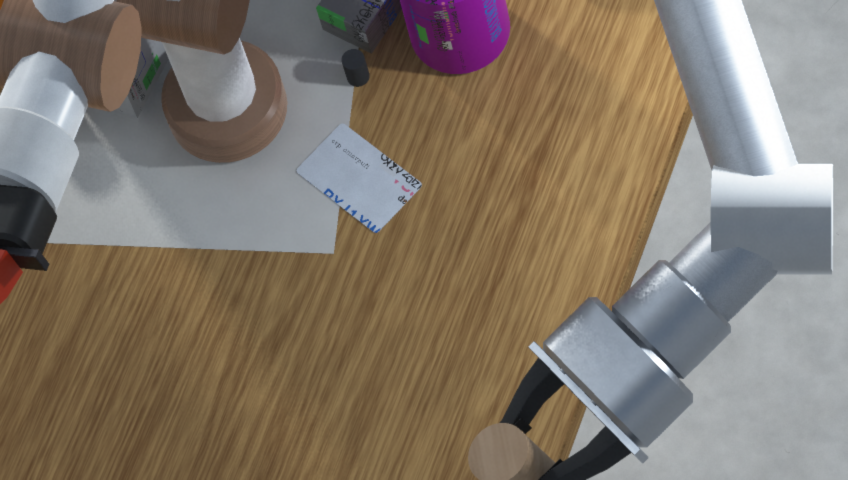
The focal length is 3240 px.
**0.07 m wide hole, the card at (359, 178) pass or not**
Yes

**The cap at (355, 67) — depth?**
About 2.5 m

